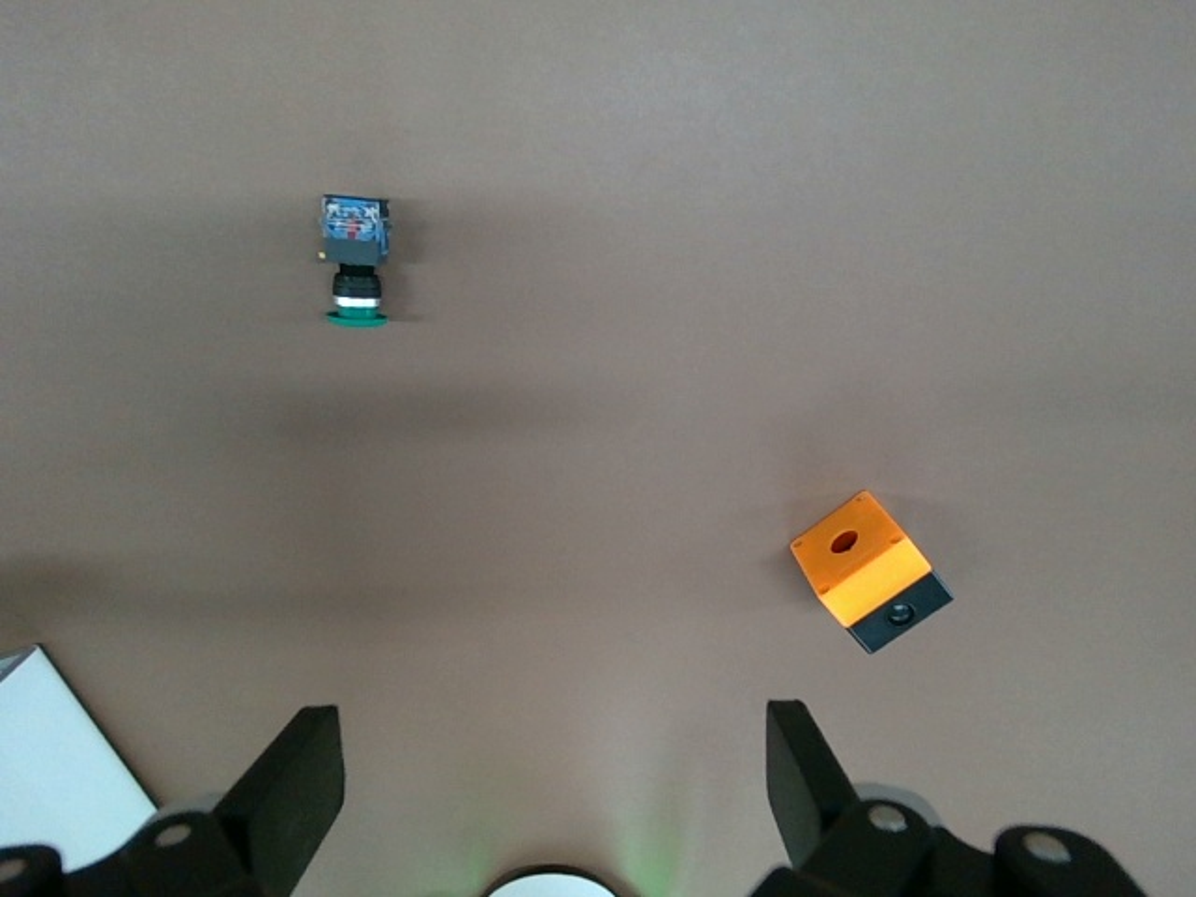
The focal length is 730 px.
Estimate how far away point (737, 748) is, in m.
0.63
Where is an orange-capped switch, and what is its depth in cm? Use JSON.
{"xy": [869, 574], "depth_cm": 48.2}
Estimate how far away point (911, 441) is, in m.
0.53
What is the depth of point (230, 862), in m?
0.10
